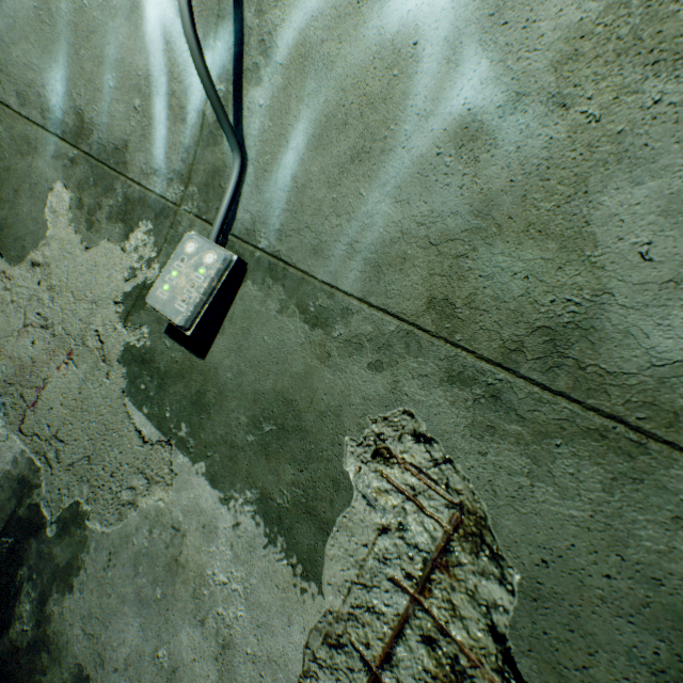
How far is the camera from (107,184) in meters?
1.87

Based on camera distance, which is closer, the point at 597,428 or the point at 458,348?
the point at 597,428

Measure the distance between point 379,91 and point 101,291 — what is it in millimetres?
1704

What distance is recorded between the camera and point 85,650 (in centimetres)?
151

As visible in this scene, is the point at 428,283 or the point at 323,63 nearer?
the point at 428,283

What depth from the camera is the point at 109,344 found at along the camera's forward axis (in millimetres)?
1818

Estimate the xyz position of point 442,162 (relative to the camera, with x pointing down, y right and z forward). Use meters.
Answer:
(-0.55, 0.31, 1.05)

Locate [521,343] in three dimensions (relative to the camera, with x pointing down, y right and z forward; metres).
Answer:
(0.00, 0.49, 0.94)

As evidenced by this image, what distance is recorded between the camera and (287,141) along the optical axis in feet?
4.56

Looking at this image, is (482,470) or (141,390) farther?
(141,390)

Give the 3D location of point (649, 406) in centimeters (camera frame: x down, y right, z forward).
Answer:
(14, 68, 76)

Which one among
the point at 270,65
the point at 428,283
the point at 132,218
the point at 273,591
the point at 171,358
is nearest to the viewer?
the point at 428,283

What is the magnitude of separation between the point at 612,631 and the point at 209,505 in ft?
4.38

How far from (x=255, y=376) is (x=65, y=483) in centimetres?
126

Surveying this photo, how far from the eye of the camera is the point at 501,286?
0.97m

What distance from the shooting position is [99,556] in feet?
5.24

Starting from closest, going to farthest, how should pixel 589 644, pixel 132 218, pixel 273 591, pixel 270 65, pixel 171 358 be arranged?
pixel 589 644, pixel 273 591, pixel 270 65, pixel 171 358, pixel 132 218

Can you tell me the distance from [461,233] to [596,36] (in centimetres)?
49

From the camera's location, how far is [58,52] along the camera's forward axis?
176 centimetres

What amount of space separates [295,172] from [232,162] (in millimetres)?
389

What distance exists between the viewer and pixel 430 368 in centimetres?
108

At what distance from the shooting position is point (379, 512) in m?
1.08

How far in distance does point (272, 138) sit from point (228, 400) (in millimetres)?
1132
